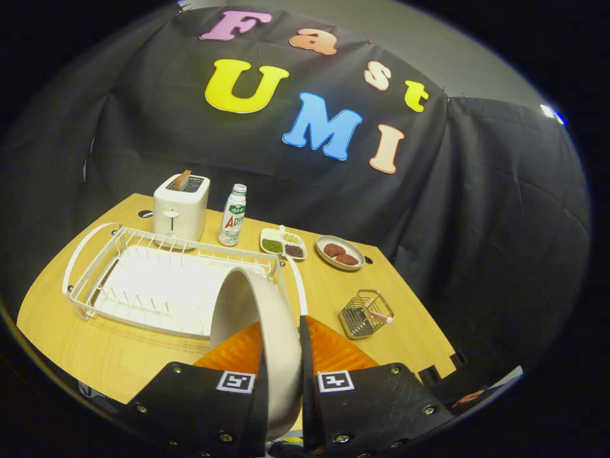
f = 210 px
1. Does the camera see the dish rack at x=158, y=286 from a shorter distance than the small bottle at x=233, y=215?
yes
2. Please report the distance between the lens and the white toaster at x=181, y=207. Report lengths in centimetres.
40.7 cm
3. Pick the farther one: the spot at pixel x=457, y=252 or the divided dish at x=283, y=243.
the spot at pixel x=457, y=252
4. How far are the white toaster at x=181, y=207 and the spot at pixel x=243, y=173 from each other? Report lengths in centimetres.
48.8 cm
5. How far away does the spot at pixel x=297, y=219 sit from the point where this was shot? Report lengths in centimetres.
103.7 cm
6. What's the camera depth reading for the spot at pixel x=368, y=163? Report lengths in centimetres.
99.9 cm
